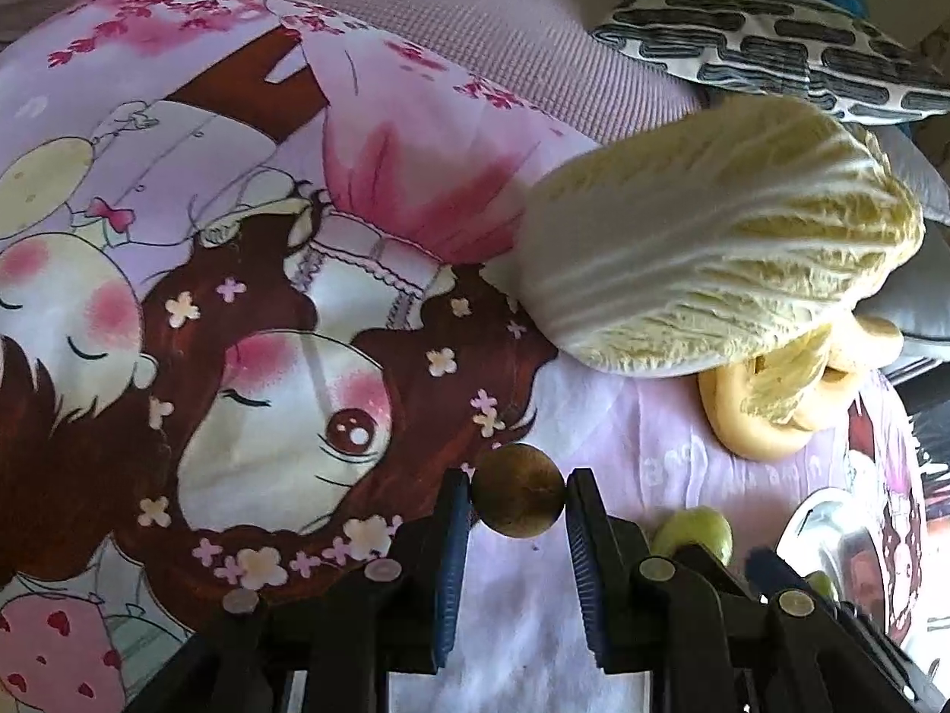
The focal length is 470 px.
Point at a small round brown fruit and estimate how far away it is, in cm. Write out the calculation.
Location: (517, 480)
Edges: (517, 443), (517, 538)
Apparent size = 538 - 443 = 95 px
Physical size: about 2.5 cm
Distance = focal length * physical size / apparent size = 470 * 2.5 / 95 = 12.4 cm
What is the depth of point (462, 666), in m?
0.15
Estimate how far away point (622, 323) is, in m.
0.18
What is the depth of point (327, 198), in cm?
19.6
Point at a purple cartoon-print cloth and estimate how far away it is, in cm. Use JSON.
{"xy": [217, 316], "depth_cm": 15.4}
